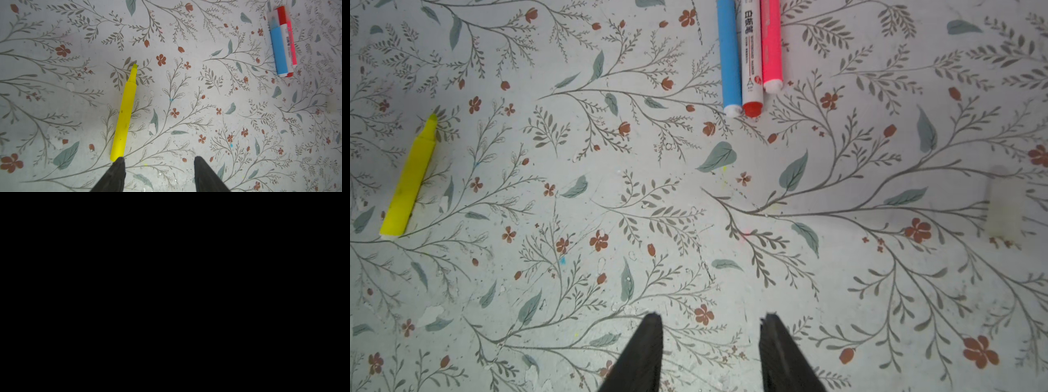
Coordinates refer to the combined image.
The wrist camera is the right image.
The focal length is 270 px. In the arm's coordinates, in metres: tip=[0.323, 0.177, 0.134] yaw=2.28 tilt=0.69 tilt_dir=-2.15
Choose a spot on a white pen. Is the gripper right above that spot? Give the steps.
White pen: at (751, 41)
Going straight down, the gripper lands at: (744, 275)
Error right in the image ≈ 0.012 m
Error up in the image ≈ 0.168 m
Image right, in the arm's axes = (cos(yaw), sin(yaw)) = (cos(2.28), sin(2.28)) = (-0.651, 0.759)
Image up, in the arm's axes = (-sin(yaw), cos(yaw)) = (-0.759, -0.651)
Move = error right × image right + error up × image up = 0.012 × (-0.651, 0.759) + 0.168 × (-0.759, -0.651) = (-0.135, -0.100) m
New position = tip + move = (0.323, 0.177) + (-0.135, -0.100) = (0.188, 0.077) m
Distance to move = √((-0.135)² + (-0.100)²) = 0.168 m
Lined up (within 0.02 m)? 0.168 ≥ 0.02, so no
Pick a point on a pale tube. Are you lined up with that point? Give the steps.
Pale tube: at (1004, 207)
Going straight down, the gripper lands at: (744, 275)
Error right in the image ≈ 0.173 m
Error up in the image ≈ 0.044 m
Image right, in the arm's axes = (cos(yaw), sin(yaw)) = (cos(2.28), sin(2.28)) = (-0.651, 0.759)
Image up, in the arm's axes = (-sin(yaw), cos(yaw)) = (-0.759, -0.651)
Move = error right × image right + error up × image up = 0.173 × (-0.651, 0.759) + 0.044 × (-0.759, -0.651) = (-0.146, 0.103) m
New position = tip + move = (0.323, 0.177) + (-0.146, 0.103) = (0.177, 0.280) m
Distance to move = √((-0.146)² + 0.103²) = 0.179 m
Lined up (within 0.02 m)? 0.179 ≥ 0.02, so no
